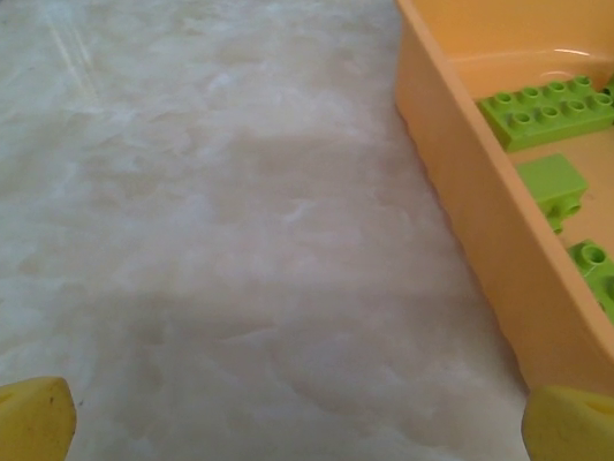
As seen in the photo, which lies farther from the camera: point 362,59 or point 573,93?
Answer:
point 362,59
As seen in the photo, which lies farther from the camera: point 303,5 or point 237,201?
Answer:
point 303,5
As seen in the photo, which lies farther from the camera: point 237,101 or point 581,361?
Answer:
point 237,101
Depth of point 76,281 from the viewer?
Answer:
18.7 cm
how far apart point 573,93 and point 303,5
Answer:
18.1 cm
